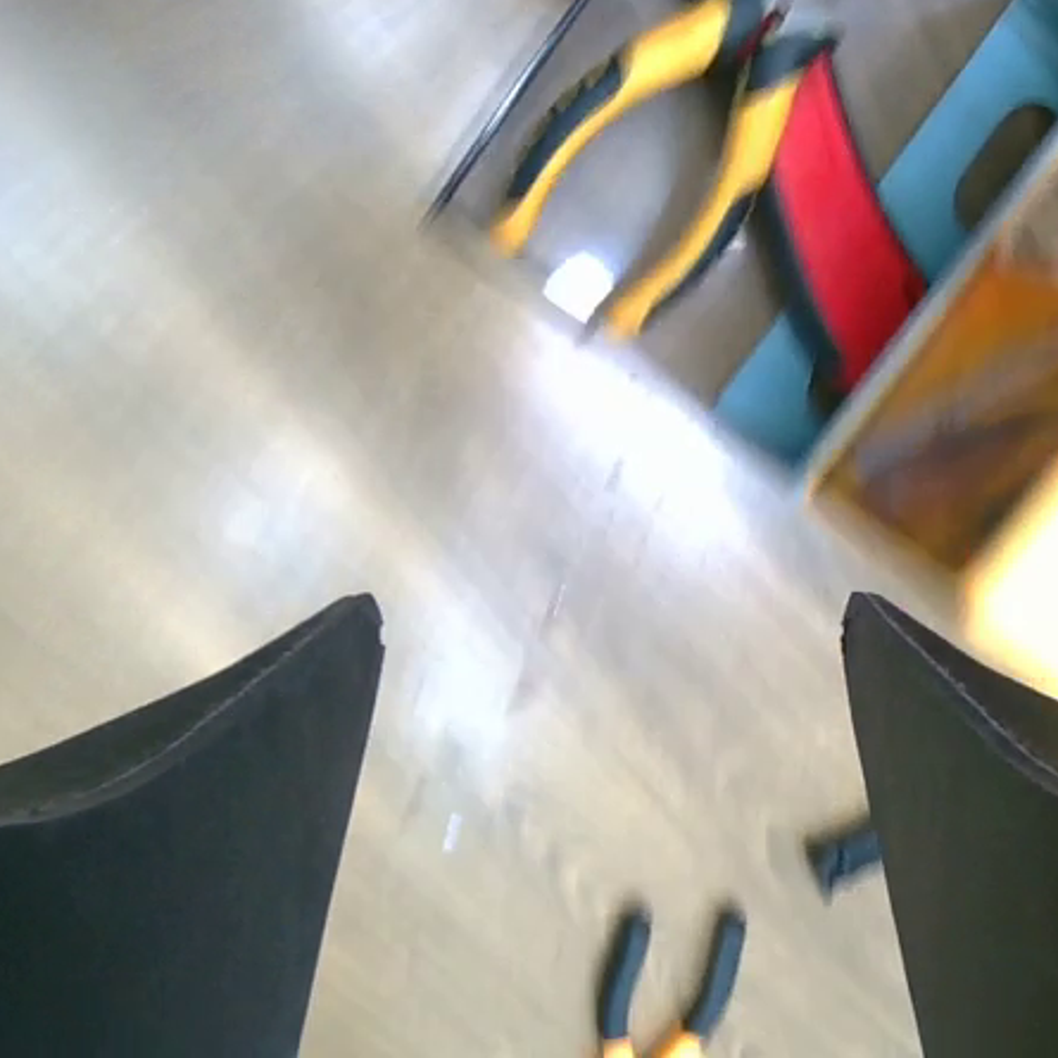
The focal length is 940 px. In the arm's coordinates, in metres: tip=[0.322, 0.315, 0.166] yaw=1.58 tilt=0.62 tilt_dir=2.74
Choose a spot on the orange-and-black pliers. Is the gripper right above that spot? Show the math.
Orange-and-black pliers: pixel (628, 952)
Going straight down, the gripper lands at: (496, 416)
Gap right in the image ≈ 0.037 m
Gap up in the image ≈ -0.217 m
Image right, in the arm's axes = (cos(yaw), sin(yaw)) = (cos(1.58), sin(1.58)) = (-0.009, 1.000)
Image up, in the arm's axes = (-sin(yaw), cos(yaw)) = (-1.000, -0.009)
Move = gap right × image right + gap up × image up = 0.037 × (-0.009, 1.000) + (-0.217) × (-1.000, -0.009) = (0.217, 0.039) m
Target = tip + move = (0.322, 0.315) + (0.217, 0.039) = (0.539, 0.354) m
Length of the move = √(0.217² + 0.039²) = 0.220 m
Lined up (within 0.02 m)? 0.220 ≥ 0.02, so no
